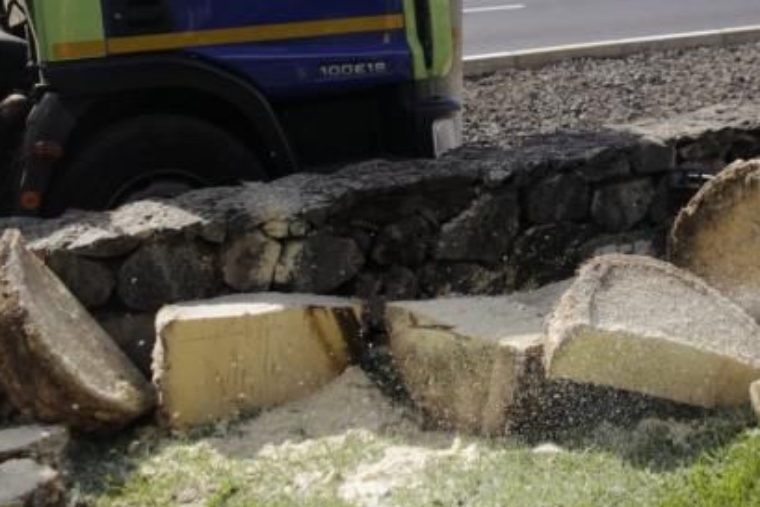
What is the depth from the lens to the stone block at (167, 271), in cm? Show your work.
Opposite edges: (115, 289), (216, 262)
True size across the line of sight ≈ 34.4 cm
Size in pixels = √((216 - 115)² + (289 - 262)²) = 105 px
Focal length ≈ 1220 px
Depth = focal length × true size / size in pixels = 1220 × 34.4 / 105 = 399.7 cm
